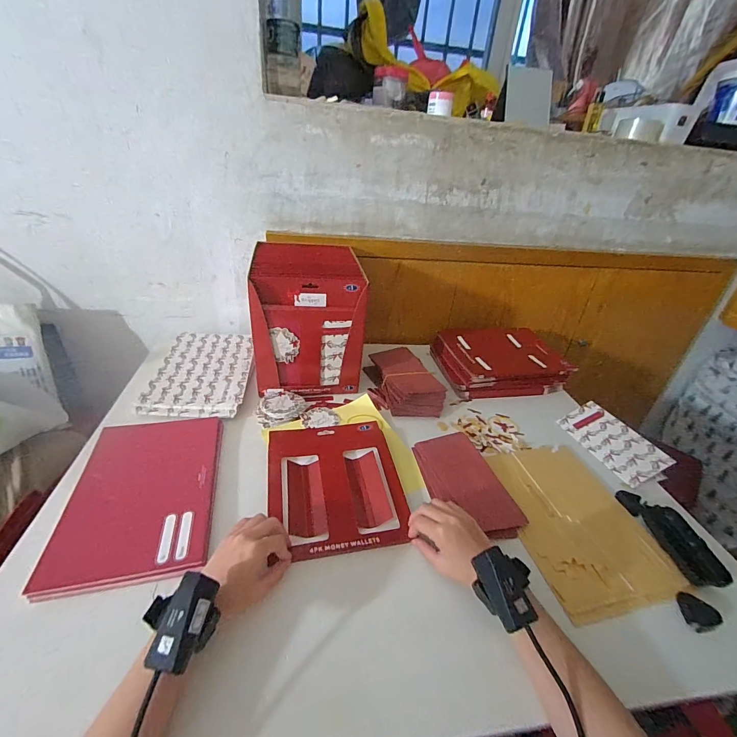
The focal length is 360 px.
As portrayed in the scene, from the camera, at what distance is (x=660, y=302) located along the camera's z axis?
1.13 metres

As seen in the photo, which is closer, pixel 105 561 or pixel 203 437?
pixel 105 561

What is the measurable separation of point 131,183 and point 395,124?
1.792ft

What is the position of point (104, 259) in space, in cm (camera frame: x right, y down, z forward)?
(-57.7, -24.0, 78.9)

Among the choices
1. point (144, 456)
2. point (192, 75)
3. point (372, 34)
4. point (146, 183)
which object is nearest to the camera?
point (144, 456)

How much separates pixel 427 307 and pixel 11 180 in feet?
2.96

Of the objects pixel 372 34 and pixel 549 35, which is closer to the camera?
pixel 372 34

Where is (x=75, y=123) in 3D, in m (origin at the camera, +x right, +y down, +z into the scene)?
(-0.539, -0.450, 0.663)

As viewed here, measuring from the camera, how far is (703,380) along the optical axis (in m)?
1.19

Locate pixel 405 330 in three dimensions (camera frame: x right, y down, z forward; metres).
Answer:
(0.100, -0.101, 0.973)

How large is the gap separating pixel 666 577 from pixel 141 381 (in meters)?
0.88

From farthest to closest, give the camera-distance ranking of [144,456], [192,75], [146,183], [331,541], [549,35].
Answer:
[549,35] → [146,183] → [192,75] → [144,456] → [331,541]

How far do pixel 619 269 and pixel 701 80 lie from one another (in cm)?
85.0

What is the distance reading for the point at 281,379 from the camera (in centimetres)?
70.0

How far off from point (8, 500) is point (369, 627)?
2.159 feet

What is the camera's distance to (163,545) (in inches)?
17.32

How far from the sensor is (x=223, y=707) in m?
0.33

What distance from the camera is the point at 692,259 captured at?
1.04 m

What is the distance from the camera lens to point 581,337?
109.5 centimetres

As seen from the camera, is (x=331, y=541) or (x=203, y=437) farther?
(x=203, y=437)

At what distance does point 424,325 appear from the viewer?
3.204 feet

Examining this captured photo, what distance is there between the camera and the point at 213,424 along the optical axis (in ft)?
2.06

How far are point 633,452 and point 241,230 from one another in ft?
2.91
